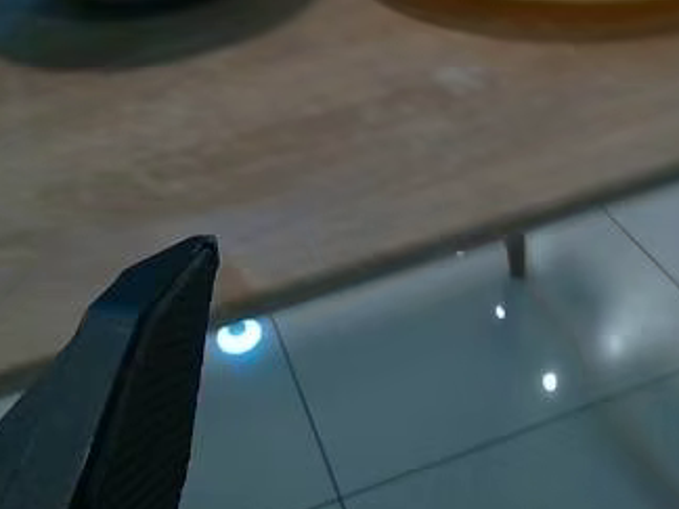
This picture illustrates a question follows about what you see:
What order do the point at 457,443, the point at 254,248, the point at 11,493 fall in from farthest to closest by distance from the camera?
the point at 457,443 > the point at 254,248 > the point at 11,493

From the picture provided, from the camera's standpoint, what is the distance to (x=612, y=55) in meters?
0.308

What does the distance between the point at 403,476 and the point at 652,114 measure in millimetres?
796

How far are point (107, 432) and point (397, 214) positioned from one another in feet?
0.591

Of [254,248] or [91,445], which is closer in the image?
[91,445]

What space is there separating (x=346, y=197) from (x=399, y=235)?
2.5 cm

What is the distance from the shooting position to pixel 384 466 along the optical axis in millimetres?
1021

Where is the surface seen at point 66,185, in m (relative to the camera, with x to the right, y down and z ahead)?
(-0.092, -0.024, 0.291)

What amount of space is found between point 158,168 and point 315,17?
121 mm

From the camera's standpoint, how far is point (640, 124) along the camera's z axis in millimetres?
269

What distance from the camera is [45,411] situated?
7.8 centimetres

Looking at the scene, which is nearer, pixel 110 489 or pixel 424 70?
pixel 110 489

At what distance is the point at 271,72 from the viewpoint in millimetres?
334

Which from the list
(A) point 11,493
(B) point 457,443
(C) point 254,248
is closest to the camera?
(A) point 11,493

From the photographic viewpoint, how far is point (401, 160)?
0.271 metres

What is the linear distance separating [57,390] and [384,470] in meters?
0.968

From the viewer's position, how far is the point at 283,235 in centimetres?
25.0

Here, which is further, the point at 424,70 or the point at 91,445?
the point at 424,70

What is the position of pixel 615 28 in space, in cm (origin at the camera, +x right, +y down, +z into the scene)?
(11.0, -9.0, 32.6)

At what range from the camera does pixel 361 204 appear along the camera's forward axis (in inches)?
10.09

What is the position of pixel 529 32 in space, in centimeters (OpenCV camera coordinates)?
(7.7, -9.0, 33.2)

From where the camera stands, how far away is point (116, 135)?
0.312 meters

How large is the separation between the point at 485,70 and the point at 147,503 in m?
0.258
